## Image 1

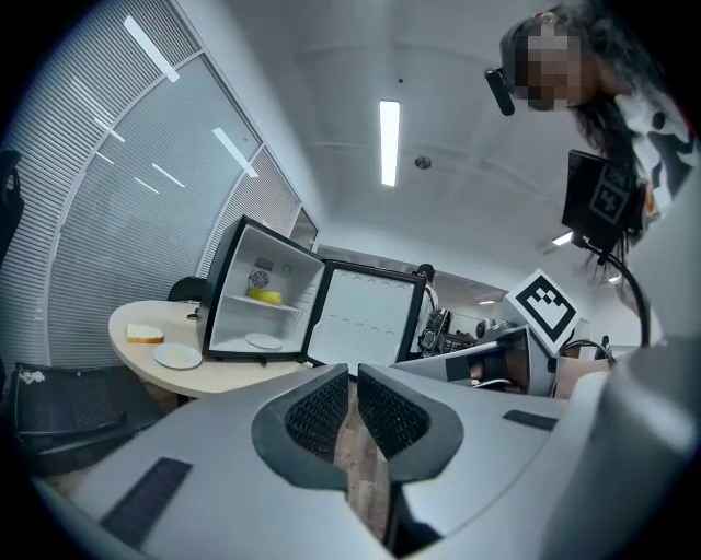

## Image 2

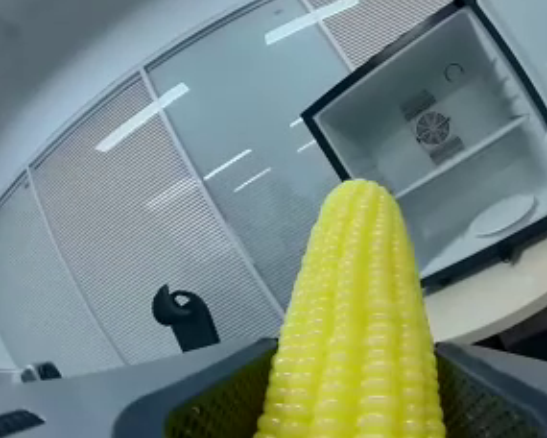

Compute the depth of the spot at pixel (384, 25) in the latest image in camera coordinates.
1.52 metres

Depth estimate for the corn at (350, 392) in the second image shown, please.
0.07 metres

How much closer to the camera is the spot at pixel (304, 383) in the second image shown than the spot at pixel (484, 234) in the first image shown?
2.62 metres

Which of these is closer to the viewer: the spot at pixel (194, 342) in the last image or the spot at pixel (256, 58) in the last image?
the spot at pixel (194, 342) in the last image

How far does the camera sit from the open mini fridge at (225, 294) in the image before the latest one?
0.46 metres

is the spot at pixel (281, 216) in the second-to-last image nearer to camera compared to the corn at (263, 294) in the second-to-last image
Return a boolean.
false

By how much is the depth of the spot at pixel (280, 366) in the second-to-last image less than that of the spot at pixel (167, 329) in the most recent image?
1.19 metres

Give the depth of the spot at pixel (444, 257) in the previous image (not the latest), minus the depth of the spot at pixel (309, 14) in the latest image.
1.22 metres

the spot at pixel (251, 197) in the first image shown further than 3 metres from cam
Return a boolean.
false

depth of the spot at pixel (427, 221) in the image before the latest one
2.96 metres

